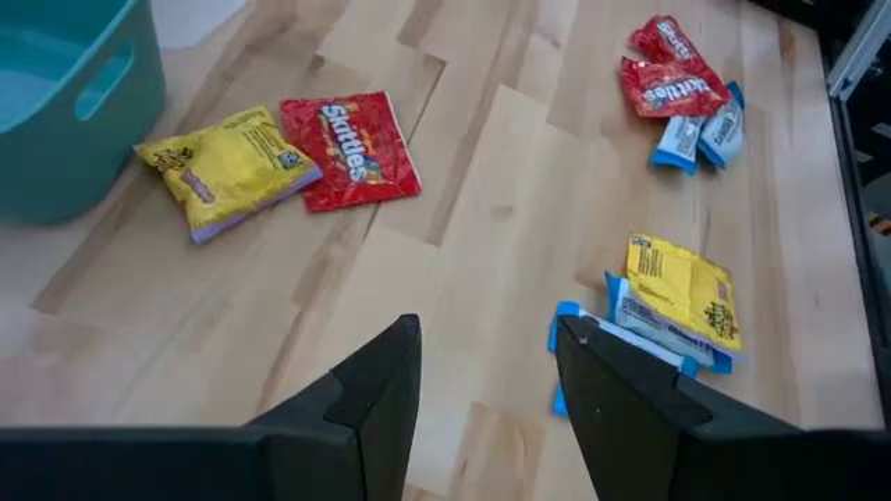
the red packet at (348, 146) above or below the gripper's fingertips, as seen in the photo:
above
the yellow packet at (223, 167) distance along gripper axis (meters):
0.149
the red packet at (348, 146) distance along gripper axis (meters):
0.193
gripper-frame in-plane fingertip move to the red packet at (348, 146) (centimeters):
left by 7.4 and up by 2.2
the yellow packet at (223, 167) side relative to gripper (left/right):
left
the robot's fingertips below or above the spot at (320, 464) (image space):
above
